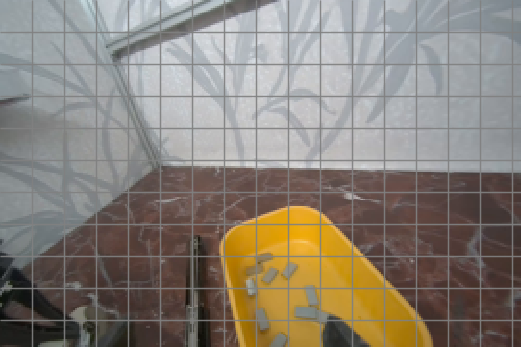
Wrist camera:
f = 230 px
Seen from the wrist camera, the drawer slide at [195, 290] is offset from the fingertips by 2 inches to the left.
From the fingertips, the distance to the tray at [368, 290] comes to 10 inches.
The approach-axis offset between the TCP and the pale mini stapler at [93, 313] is 4 inches.
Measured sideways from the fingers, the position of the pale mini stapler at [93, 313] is 6 inches to the left.
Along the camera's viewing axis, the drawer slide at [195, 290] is 14 inches out.
